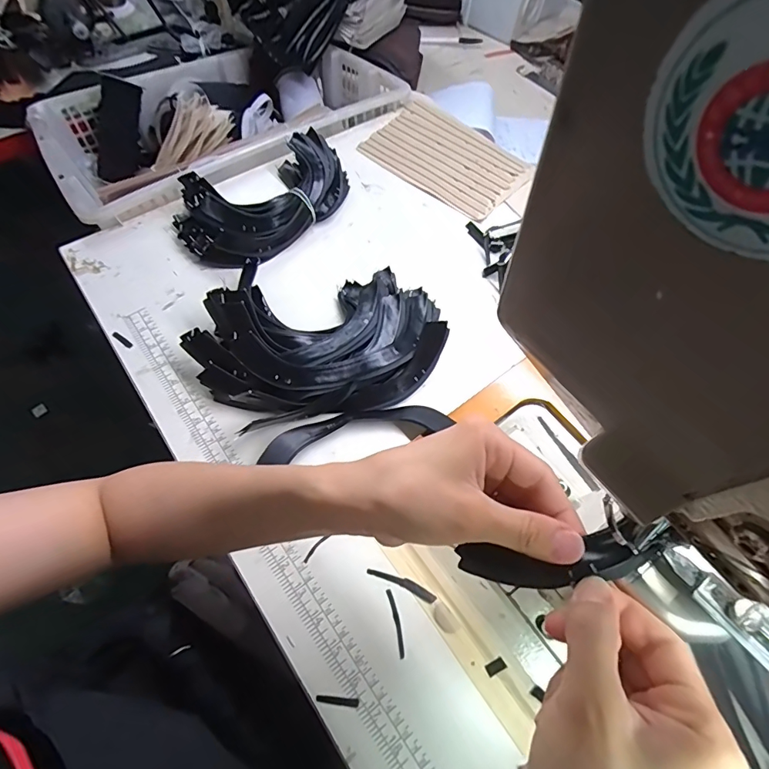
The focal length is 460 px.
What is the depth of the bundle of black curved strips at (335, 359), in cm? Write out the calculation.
Endpoints: (188, 354), (439, 310)
Actual span ≈ 25.1 cm
Span in pixels = sqrt((439 - 188)^2 + (354 - 310)^2) = 255 px
Depth = focal length * actual span / span in pixels = 460 * 25.1 / 255 = 45.3 cm
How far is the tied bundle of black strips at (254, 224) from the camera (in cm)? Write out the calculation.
Endpoints: (177, 236), (346, 172)
Actual span ≈ 21.1 cm
Span in pixels = sqrt((346 - 177)^2 + (236 - 172)^2) = 181 px
Depth = focal length * actual span / span in pixels = 460 * 21.1 / 181 = 53.6 cm
